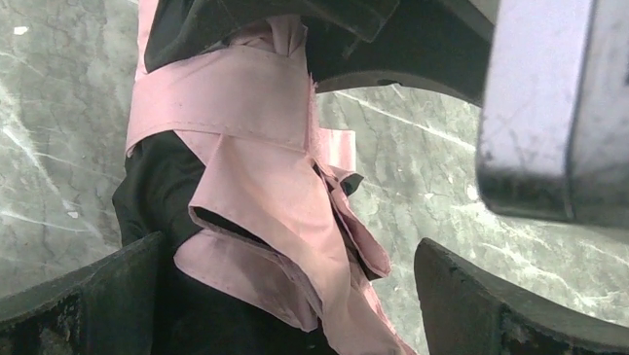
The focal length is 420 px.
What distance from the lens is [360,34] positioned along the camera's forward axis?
79 mm

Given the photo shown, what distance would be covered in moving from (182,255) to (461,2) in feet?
0.32

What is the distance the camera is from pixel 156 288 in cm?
13.1

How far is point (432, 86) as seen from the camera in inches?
4.82

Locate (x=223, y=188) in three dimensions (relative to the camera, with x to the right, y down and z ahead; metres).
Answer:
(-0.025, 0.003, 0.115)

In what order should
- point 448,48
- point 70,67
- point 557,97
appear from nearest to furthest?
1. point 557,97
2. point 448,48
3. point 70,67

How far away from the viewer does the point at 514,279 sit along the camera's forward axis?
0.23m

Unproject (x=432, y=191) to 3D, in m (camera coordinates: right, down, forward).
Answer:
(0.063, 0.007, 0.223)

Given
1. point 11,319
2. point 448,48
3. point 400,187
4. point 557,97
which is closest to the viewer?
point 557,97

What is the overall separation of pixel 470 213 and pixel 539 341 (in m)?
0.17

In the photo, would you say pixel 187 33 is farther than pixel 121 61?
No

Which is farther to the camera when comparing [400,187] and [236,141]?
[400,187]

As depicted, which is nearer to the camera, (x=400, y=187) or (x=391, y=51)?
(x=391, y=51)

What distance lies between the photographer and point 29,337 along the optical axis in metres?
0.07

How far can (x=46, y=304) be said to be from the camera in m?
0.08

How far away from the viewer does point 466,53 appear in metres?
0.11

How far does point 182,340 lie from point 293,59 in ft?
0.31

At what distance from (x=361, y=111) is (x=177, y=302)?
13.6 cm

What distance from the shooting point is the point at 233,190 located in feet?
0.38

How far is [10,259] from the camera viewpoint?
0.15 metres

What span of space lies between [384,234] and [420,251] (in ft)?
0.20

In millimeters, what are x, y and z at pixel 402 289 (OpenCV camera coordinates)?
(43, 55, 203)

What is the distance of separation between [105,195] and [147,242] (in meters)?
0.05
